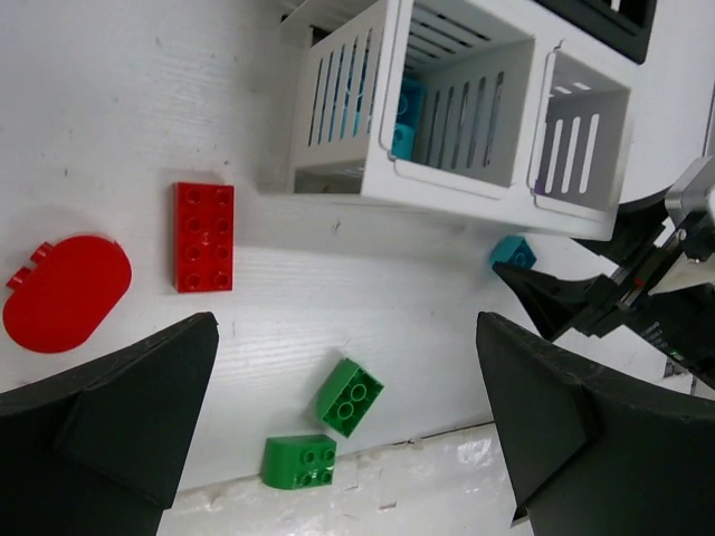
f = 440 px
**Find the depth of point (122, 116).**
Around 23.8 cm

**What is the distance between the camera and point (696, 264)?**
Around 24.6 cm

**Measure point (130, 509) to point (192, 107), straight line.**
Around 22.5 cm

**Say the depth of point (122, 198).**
Around 24.4 cm

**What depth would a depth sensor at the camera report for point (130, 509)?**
Around 9.6 cm

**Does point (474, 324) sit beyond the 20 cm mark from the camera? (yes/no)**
Yes

